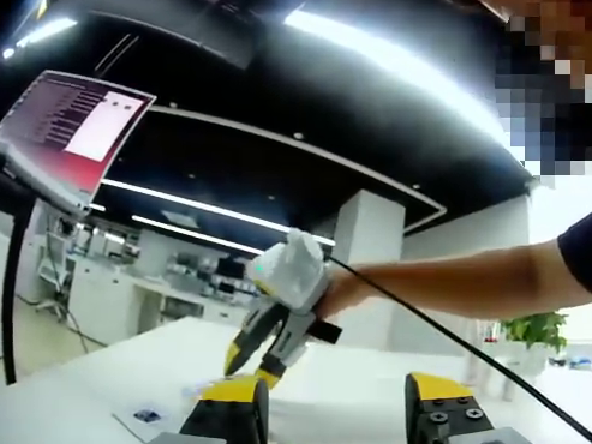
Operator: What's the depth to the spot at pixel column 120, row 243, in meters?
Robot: about 4.862 m
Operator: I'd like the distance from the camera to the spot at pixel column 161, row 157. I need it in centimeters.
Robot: about 367.4 cm
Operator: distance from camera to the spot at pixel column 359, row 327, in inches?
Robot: about 105.9 in
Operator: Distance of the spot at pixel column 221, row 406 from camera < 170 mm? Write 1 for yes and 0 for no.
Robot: 1
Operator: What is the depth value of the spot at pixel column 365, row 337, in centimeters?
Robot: about 266.0 cm
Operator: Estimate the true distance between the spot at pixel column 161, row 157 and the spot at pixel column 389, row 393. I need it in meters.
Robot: about 4.312 m
